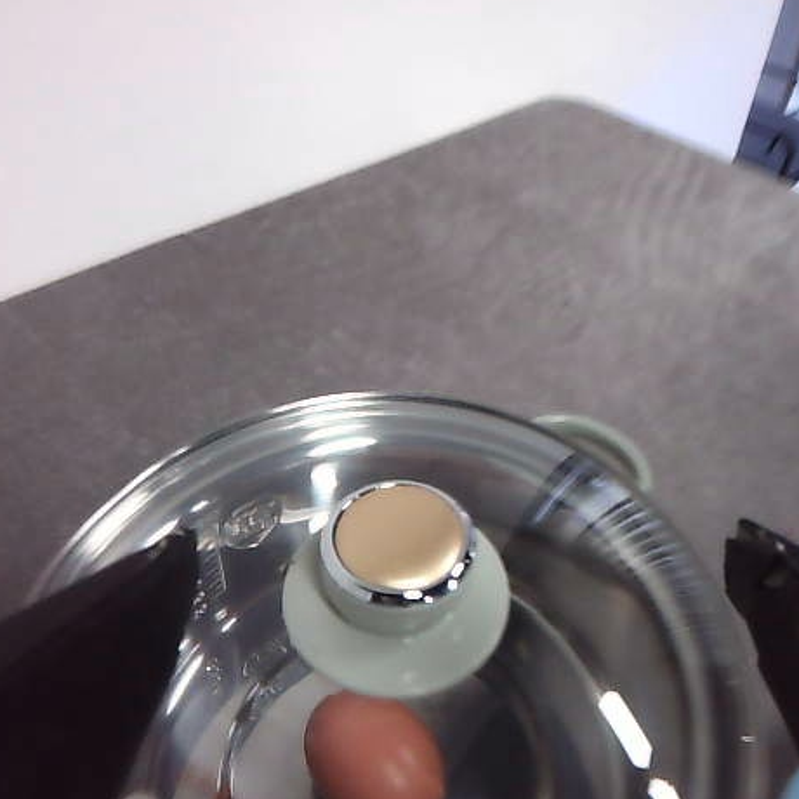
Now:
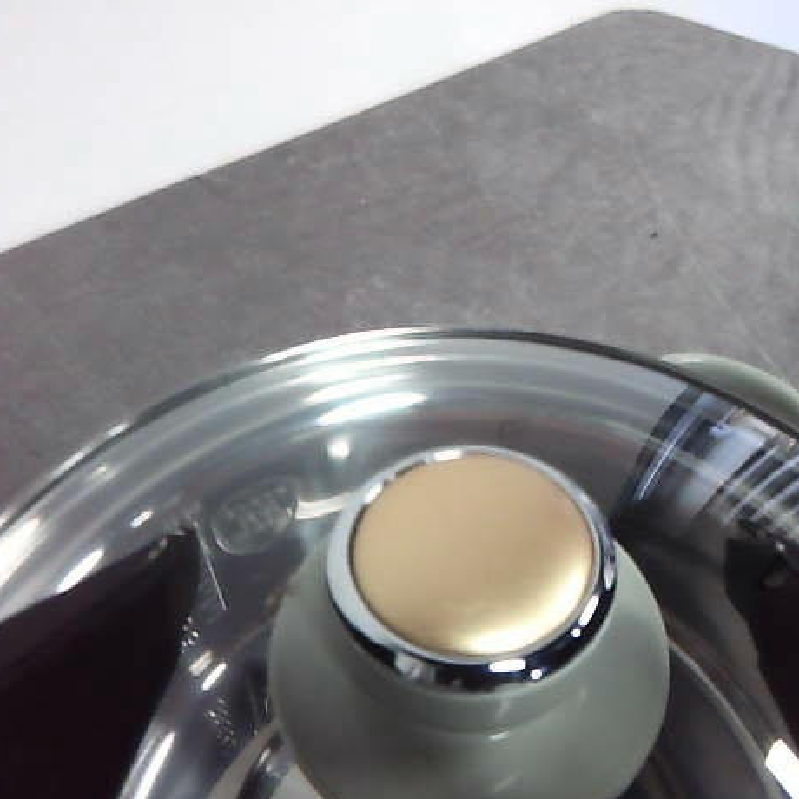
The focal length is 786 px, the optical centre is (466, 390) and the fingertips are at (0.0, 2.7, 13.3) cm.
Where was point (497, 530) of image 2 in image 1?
[413, 528]
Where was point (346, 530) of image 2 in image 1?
[332, 525]
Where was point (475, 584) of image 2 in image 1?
[399, 555]
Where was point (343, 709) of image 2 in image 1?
[324, 624]
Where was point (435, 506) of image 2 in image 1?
[381, 514]
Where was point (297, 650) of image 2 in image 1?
[300, 591]
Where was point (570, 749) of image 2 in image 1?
[446, 649]
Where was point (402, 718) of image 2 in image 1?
[356, 628]
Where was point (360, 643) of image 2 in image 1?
[336, 583]
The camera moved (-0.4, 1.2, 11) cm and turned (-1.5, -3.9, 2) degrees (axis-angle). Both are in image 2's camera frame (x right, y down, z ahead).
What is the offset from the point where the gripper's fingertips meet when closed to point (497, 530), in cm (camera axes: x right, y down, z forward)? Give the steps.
Match in image 1: (413, 528)
Lens distortion: small, but the parallax is too slight for a reliable depth
Estimated depth ≈ 13.0 cm
Right of the camera = (x − centre x) × depth / focal length = (497 − 466) × 13.0 / 786 = 0.5 cm
Down from the camera = (y − centre y) × depth / focal length = (530 − 390) × 13.0 / 786 = 2.3 cm
From the fingertips = (right, down, depth) − fingertips = (0.5, 2.3, 13.0) − (0.0, 2.7, 13.3) = (0.5, -0.4, -0.3) cm
Between the fingers? yes
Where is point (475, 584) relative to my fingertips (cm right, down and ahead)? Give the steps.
Match in image 1: (399, 555)
Lens distortion: small
With the camera's turn undone = (399, 555) rotated by (1.5, 3.9, -2) degrees = (458, 534)
Disparity in y = 534 − 584 = -50 px
Pixels from centre = 534 − 390 = 144 px
Depth = (focal length × move down − pixels from centre × move ahead) / disparity = (786 × 1.2 − 144 × 11) / (-50) = (943.2 − 1584) / (-50) = -640.8 / (-50) = 12.8 cm
Right of the camera = (x − centre x) × depth / focal length = (475 − 466) × 12.8 / 786 = 0.1 cm
Down from the camera = (y − centre y) × depth / focal length = (584 − 390) × 12.8 / 786 = 3.2 cm
From the fingertips = (right, down, depth) − fingertips = (0.1, 3.2, 12.8) − (0.0, 2.7, 13.3) = (0.1, 0.5, -0.5) cm
Between the fingers? yes
